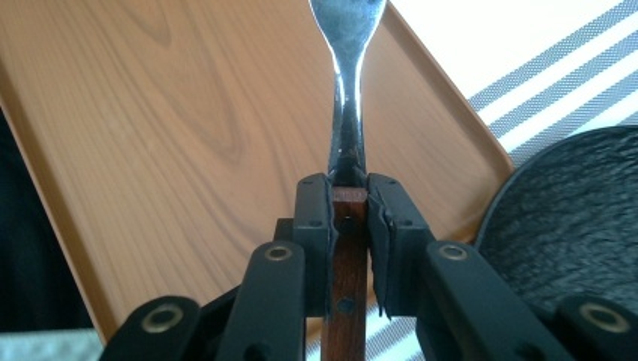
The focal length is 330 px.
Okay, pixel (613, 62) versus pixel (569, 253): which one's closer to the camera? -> pixel (569, 253)
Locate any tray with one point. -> (187, 113)
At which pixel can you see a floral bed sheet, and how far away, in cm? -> No floral bed sheet visible.
